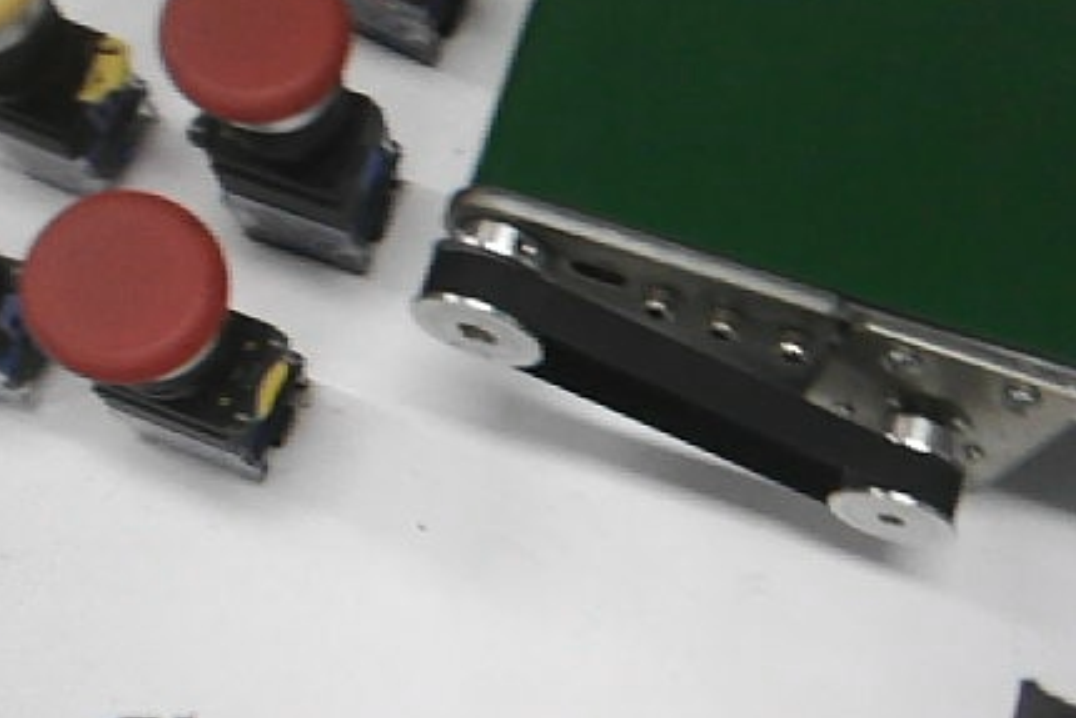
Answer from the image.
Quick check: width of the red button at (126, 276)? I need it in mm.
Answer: Close to 38 mm.
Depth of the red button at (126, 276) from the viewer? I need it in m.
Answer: Roughly 0.232 m.
